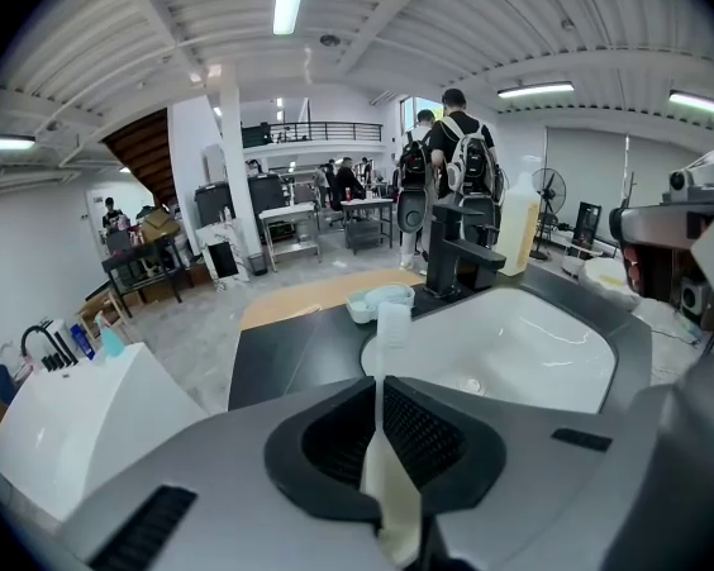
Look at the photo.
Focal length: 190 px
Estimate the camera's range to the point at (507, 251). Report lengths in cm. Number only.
41
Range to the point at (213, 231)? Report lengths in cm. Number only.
190
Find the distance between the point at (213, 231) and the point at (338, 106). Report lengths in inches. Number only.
199
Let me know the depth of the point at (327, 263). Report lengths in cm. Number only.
274
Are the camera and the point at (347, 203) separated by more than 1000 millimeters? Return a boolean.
True
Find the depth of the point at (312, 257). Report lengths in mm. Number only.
2997
